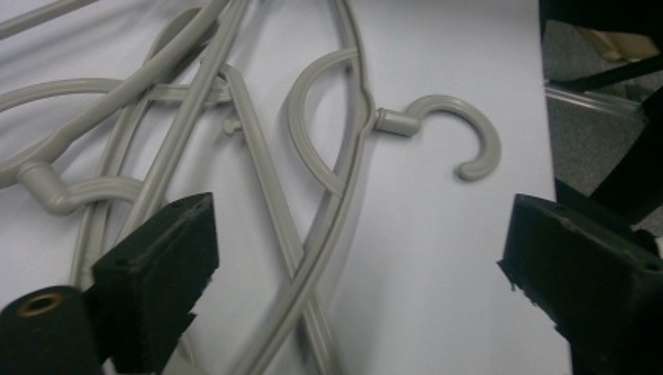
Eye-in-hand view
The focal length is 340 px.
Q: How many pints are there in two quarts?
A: Four pints
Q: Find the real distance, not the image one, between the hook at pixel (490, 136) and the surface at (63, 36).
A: 12.1 in
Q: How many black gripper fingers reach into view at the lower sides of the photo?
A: Two
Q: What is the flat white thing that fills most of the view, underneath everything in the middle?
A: A tabletop
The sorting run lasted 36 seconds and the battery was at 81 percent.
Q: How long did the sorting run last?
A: The sorting run lasted 36 seconds.
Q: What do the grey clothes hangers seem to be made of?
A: They seem to be made of plastic.
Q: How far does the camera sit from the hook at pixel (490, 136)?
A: 8.8 in
